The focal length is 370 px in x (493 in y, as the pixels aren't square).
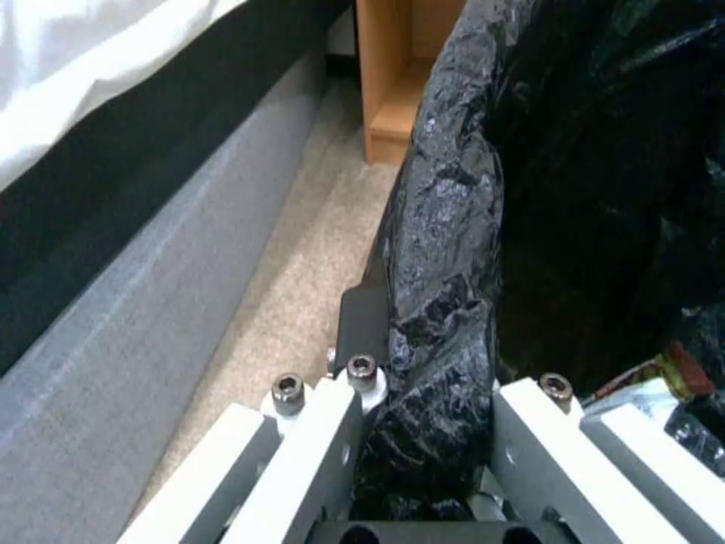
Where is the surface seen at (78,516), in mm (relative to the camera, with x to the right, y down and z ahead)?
(-286, 179, 366)

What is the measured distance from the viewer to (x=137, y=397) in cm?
41.6

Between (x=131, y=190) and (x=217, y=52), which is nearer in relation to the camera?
(x=131, y=190)

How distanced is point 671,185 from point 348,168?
2.209 feet

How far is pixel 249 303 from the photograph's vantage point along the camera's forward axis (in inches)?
23.79

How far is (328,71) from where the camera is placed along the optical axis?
1.092m

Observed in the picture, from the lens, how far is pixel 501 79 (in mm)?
144

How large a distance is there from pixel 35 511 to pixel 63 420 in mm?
60

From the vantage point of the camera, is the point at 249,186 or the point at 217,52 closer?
the point at 217,52

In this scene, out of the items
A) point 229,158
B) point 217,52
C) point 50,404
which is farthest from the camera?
point 229,158

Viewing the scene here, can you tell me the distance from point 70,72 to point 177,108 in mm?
151

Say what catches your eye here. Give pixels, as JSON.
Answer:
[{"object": "wrinkly black bag liner", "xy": [445, 301]}]

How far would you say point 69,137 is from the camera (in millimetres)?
311

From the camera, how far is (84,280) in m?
0.365

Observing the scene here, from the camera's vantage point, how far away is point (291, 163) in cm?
77.4

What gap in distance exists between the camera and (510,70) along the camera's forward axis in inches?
5.77

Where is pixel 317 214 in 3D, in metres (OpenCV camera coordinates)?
(-0.092, -0.089, 0.722)

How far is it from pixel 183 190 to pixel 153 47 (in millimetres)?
156
